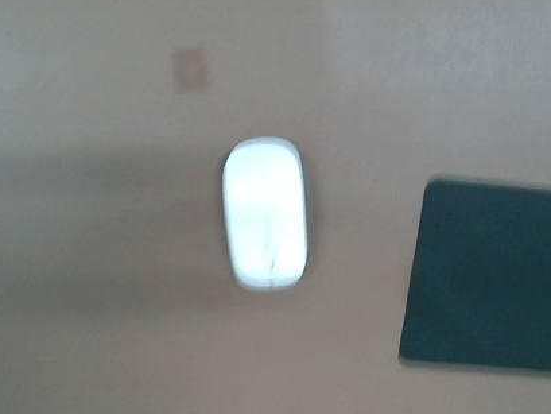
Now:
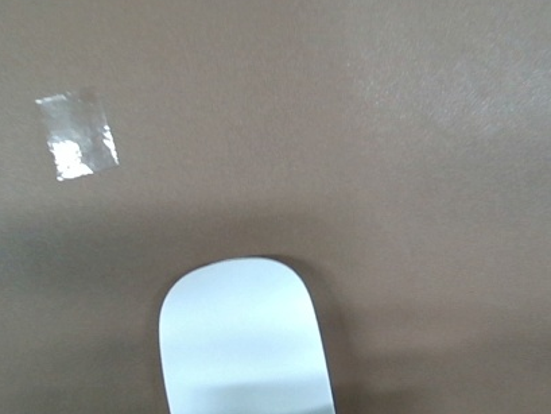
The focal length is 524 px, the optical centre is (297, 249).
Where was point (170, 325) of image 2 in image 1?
[230, 168]
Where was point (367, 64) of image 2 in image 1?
[337, 48]
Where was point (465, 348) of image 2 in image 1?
[372, 195]
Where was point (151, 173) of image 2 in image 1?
[226, 92]
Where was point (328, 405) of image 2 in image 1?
[302, 214]
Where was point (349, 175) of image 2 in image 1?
[323, 103]
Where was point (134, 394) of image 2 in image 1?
[206, 204]
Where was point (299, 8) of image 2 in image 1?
[307, 17]
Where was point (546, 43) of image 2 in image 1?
[424, 47]
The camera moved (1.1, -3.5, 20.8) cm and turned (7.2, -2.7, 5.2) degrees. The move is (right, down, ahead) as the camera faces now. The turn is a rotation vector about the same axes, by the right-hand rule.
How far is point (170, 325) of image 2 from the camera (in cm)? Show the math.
Match in image 1: (230, 168)
Lens distortion: small
With the camera's turn undone = (230, 168) rotated by (-7.2, 2.7, -5.2) degrees = (252, 240)
Parallax in y = 240 - 325 = -85 px
Pixels from centre = 240 - 249 = -9 px
Depth = (focal length * move down - pixels from centre * move ahead) / parallax = (524 * (-3.5) - (-9) * 20.8) / (-85) = (-1834 - (-187.2)) / (-85) = -1646.8 / (-85) = 19.4 cm
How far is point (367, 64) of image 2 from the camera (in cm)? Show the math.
Match in image 1: (337, 48)
Lens distortion: small
With the camera's turn undone = (337, 48) rotated by (-7.2, 2.7, -5.2) degrees = (345, 116)
Parallax in y = 116 - 64 = 52 px
Pixels from centre = 116 - 249 = -133 px
Depth = (focal length * move down - pixels from centre * move ahead) / parallax = (524 * (-3.5) - (-133) * 20.8) / 52 = (-1834 - (-2766.4)) / 52 = 932.4 / 52 = 17.9 cm
